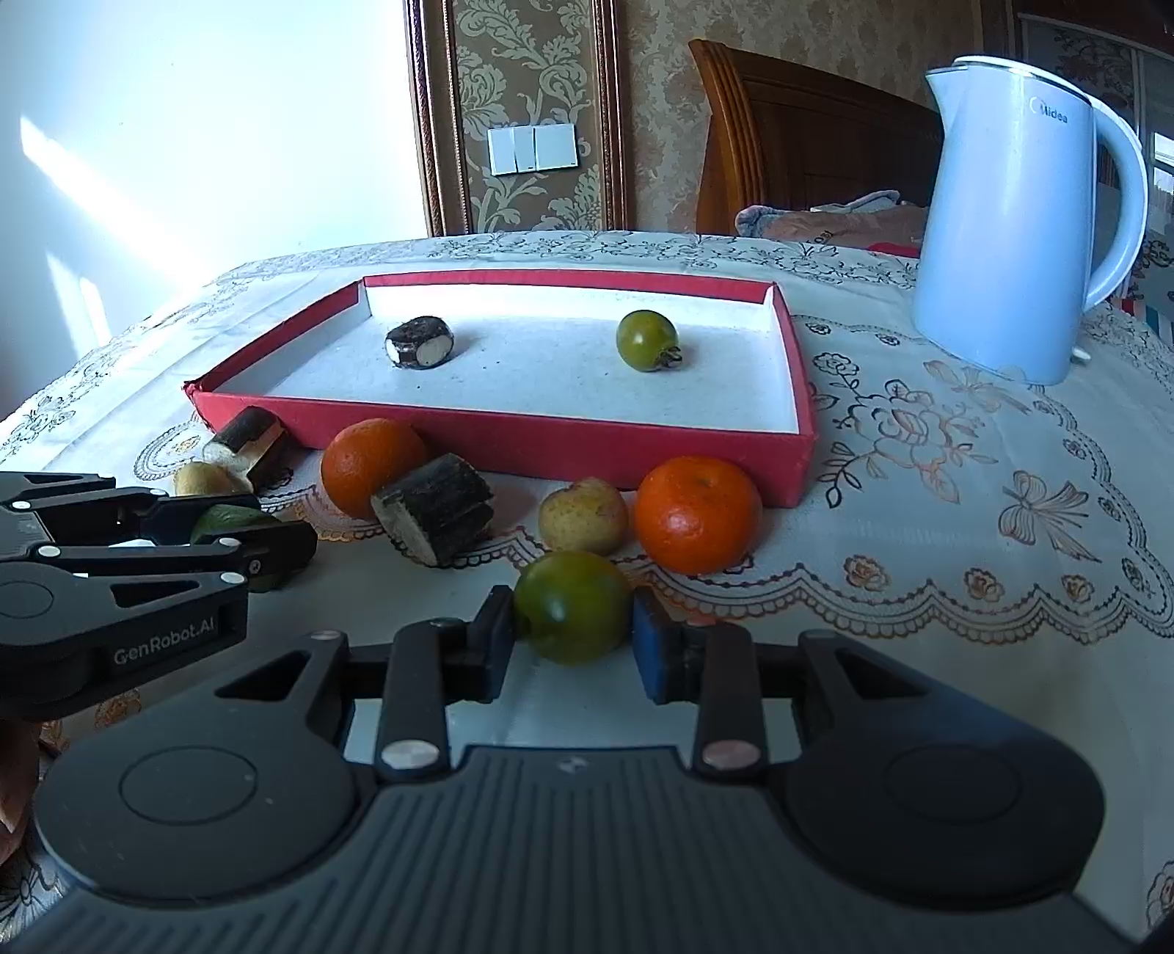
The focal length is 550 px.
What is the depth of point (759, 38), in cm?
101.0
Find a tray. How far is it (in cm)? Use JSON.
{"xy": [536, 392], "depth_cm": 28.9}
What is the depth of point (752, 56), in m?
0.987
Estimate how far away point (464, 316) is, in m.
0.392
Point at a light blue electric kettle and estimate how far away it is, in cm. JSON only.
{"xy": [1009, 279], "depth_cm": 27.3}
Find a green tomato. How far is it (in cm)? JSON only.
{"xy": [572, 601], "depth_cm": 12.8}
